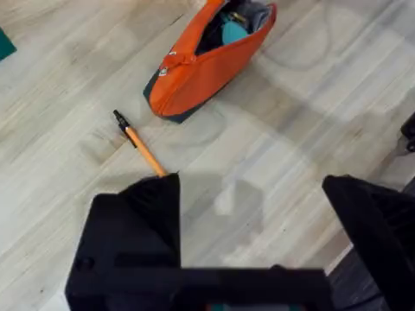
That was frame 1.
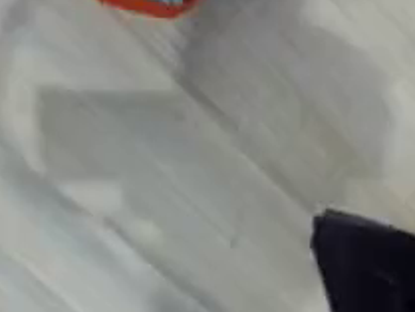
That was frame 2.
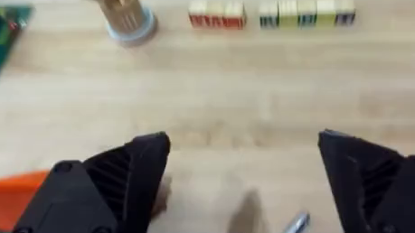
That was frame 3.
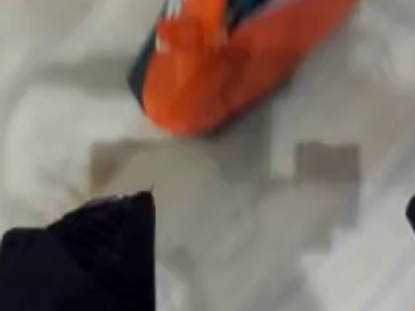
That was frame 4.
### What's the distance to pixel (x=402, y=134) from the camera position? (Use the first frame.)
54.4 cm

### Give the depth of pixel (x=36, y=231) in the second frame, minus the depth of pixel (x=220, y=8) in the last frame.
12.5 cm

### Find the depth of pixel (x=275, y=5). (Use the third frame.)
52.2 cm

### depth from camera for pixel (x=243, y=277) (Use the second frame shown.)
44.8 cm

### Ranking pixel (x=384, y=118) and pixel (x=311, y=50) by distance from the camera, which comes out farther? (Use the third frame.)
Pixel (x=311, y=50)

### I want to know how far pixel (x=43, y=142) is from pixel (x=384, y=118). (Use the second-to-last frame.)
49.5 cm

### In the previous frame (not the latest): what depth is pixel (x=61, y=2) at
64.7 cm

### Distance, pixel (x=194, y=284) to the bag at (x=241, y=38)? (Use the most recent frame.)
18.6 cm

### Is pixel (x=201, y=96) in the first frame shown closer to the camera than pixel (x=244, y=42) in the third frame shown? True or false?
True

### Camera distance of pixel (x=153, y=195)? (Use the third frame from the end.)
42.6 cm

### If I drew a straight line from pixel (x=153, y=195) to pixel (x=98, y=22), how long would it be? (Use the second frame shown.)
10.5 cm

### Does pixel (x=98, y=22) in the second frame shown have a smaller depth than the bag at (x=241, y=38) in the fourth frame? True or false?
False

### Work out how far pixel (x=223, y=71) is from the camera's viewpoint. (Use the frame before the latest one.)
51.6 cm

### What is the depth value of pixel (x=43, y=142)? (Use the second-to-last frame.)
51.6 cm

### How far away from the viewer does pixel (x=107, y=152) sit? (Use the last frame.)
39.2 cm

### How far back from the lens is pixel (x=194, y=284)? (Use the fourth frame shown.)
40.2 cm

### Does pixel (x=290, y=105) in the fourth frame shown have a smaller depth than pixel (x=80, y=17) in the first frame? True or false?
True

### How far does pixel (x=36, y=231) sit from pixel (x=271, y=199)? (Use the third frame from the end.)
14.1 cm

